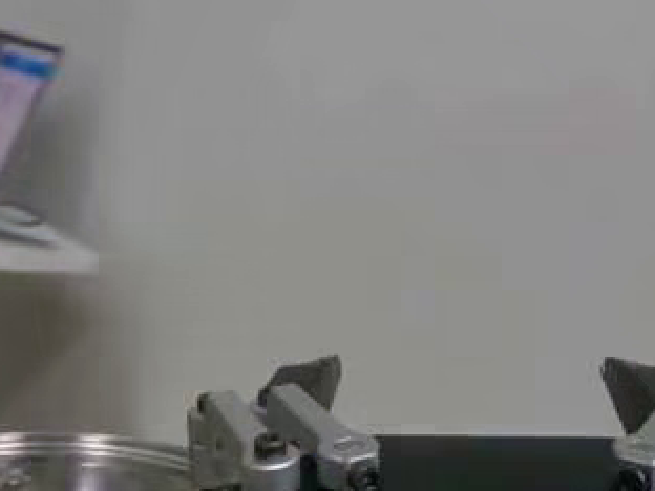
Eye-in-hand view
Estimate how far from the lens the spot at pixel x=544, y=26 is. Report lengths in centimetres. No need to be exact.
54
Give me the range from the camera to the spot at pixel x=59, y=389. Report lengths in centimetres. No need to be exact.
114
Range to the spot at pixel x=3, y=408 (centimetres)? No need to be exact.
129
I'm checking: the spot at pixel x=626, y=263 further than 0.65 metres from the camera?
no
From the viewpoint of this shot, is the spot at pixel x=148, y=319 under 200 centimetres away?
yes
